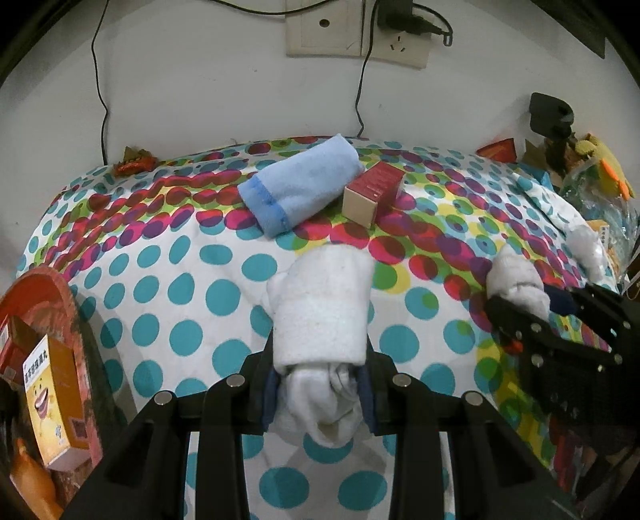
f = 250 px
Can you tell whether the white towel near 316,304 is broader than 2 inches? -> no
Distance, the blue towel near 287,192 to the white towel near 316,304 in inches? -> 4.4 inches or so.
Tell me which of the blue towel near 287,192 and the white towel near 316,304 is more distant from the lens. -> Probably the blue towel.
